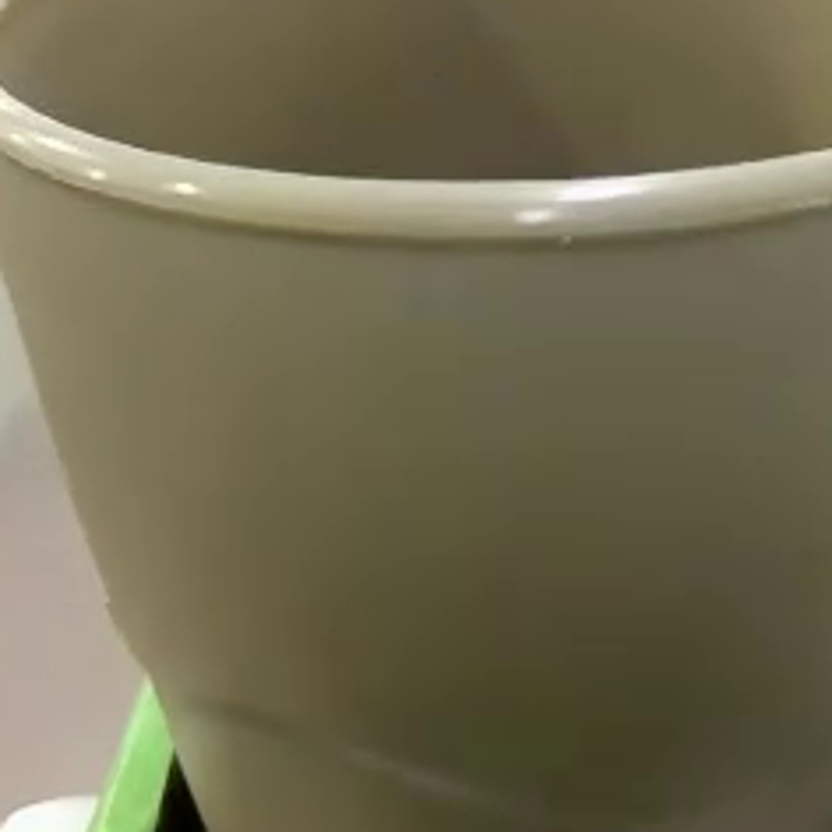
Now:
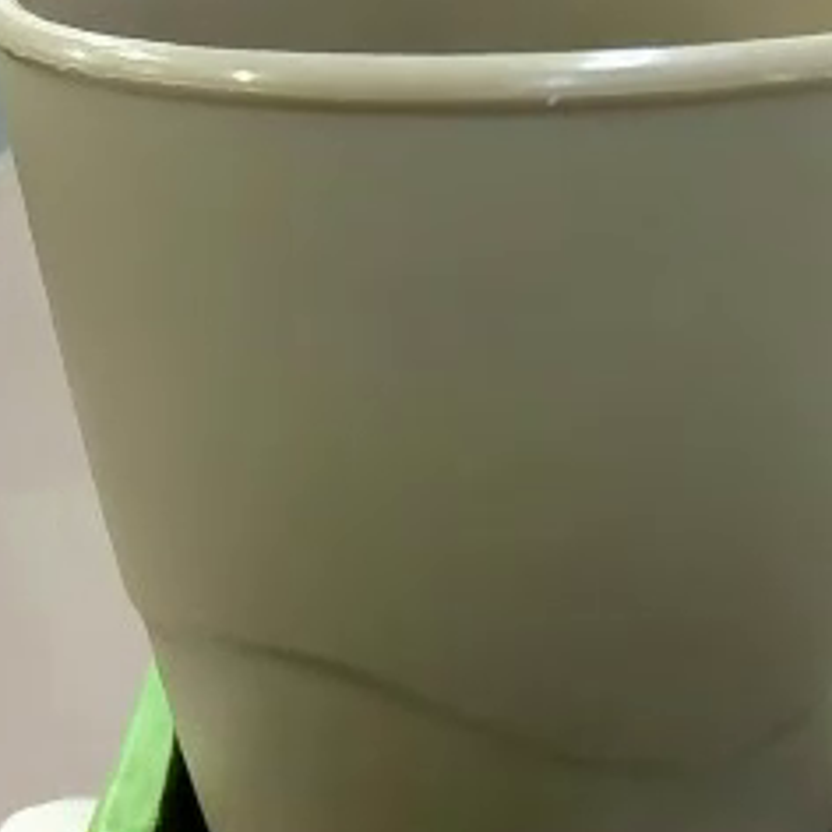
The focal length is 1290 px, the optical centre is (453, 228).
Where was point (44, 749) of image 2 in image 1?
out of view
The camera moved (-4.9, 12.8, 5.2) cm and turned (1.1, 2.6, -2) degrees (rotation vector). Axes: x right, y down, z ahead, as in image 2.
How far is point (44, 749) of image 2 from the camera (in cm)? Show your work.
In image 1: out of view, so can't triangulate
Depth ≈ 22.3 cm
